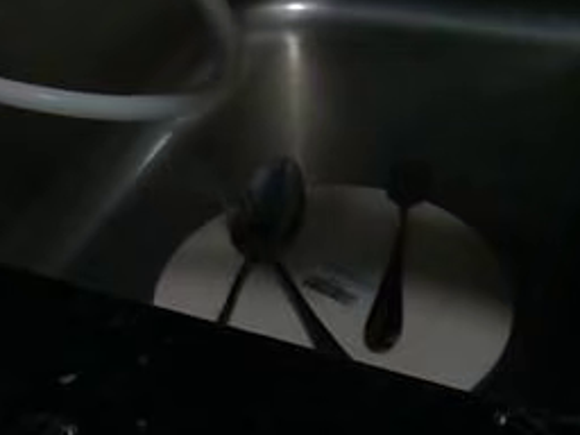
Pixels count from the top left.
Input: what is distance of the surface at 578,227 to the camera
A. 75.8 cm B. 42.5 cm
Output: B.
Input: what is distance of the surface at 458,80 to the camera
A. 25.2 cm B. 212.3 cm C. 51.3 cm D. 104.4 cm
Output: C.
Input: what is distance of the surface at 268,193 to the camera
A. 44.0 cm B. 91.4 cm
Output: A.
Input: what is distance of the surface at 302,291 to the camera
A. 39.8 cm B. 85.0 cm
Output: A.
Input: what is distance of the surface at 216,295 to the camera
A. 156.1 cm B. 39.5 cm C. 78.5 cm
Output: B.
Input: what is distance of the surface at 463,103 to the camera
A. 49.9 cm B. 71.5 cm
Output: A.
